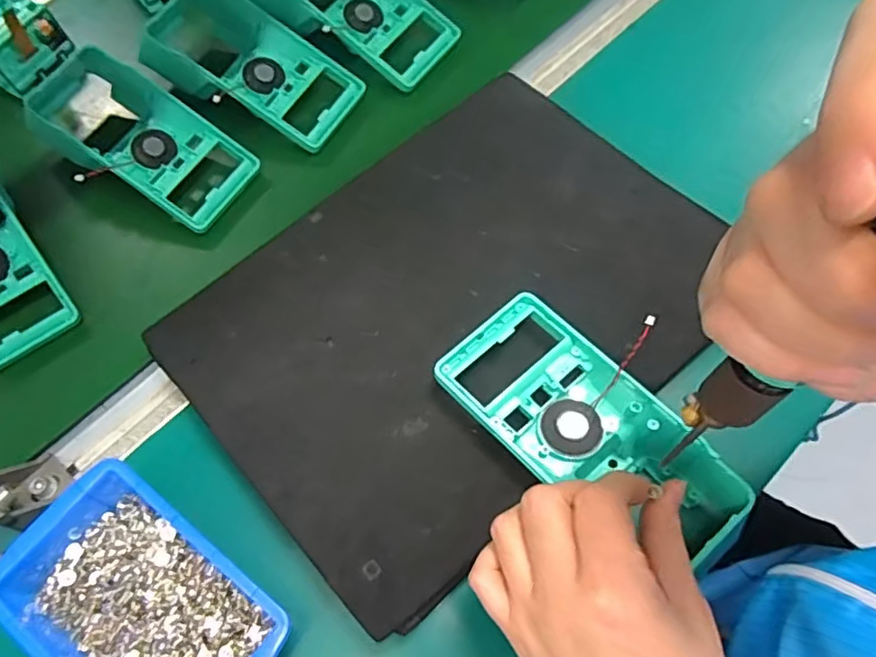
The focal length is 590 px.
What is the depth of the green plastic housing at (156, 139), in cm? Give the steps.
Opposite edges: (48, 76), (229, 206)
Actual size ~ 17.8 cm
Size in pixels = sqrt((229 - 48)**2 + (206 - 76)**2) = 223 px
Depth = focal length * actual size / size in pixels = 590 * 17.8 / 223 = 47.1 cm
